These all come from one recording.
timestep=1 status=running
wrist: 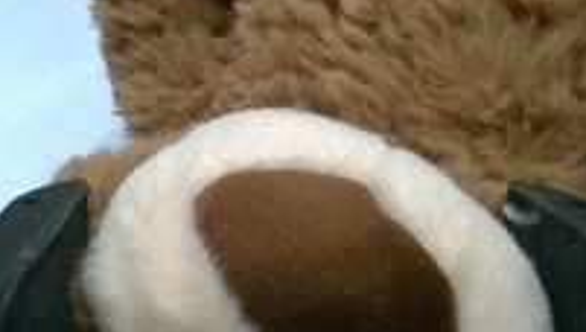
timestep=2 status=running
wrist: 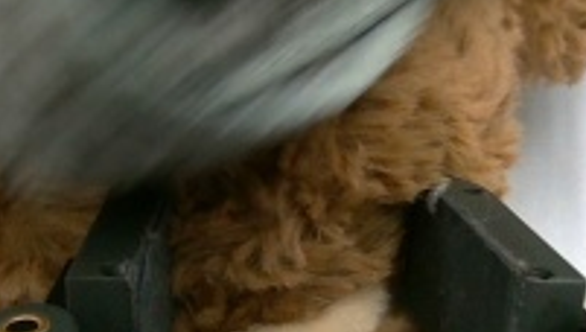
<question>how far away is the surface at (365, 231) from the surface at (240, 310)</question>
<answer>2.1 cm</answer>
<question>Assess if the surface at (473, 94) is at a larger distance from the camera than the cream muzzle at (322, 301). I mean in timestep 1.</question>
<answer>yes</answer>
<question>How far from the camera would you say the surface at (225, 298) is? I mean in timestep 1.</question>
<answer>8.4 cm</answer>
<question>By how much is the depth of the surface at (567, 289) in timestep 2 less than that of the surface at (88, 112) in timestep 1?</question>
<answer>20.8 cm</answer>
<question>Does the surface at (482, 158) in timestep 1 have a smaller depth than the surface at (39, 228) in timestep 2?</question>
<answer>no</answer>
